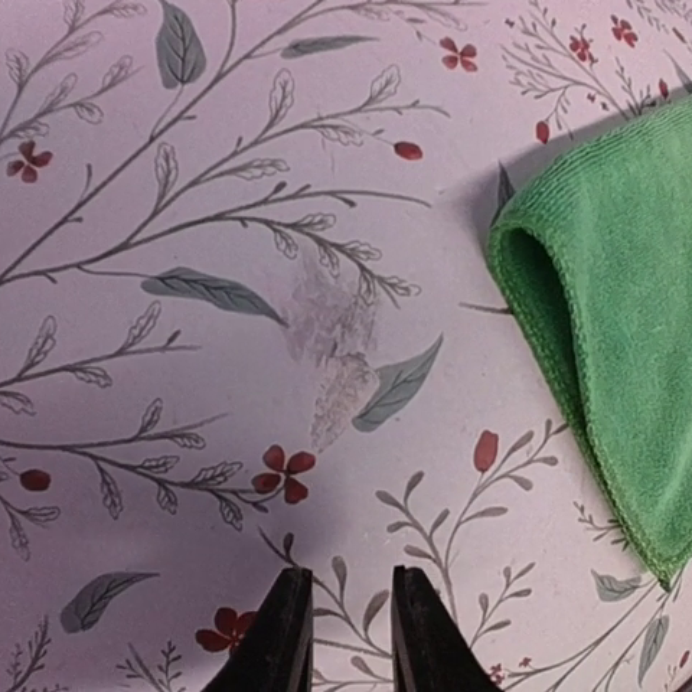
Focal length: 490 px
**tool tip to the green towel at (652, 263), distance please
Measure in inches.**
About 5.2 inches straight-line.

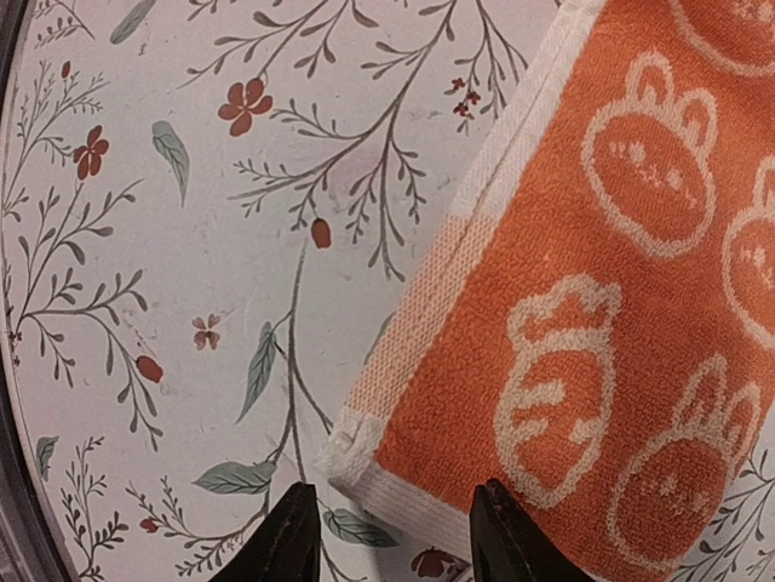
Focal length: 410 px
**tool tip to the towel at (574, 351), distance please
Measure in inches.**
About 2.4 inches straight-line.

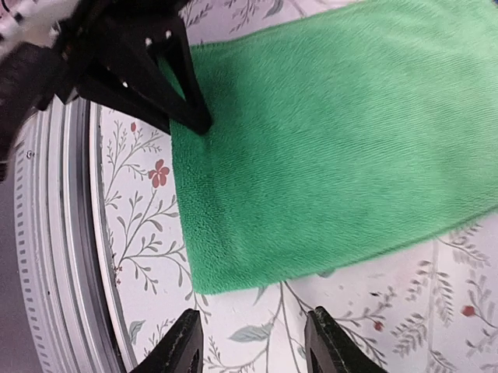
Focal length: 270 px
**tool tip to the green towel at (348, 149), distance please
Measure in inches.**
About 3.7 inches straight-line.

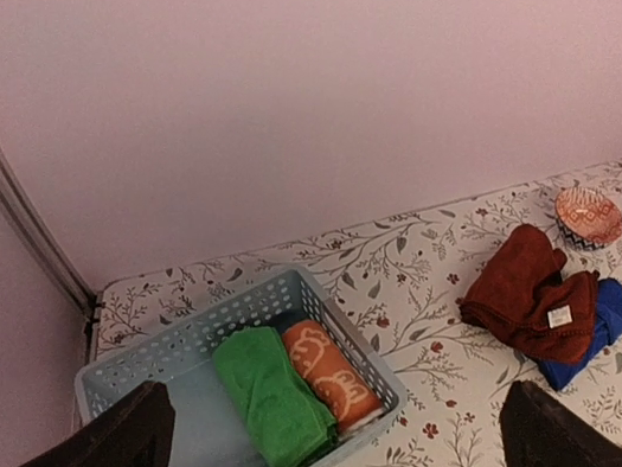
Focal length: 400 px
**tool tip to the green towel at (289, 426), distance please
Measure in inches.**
About 11.3 inches straight-line.

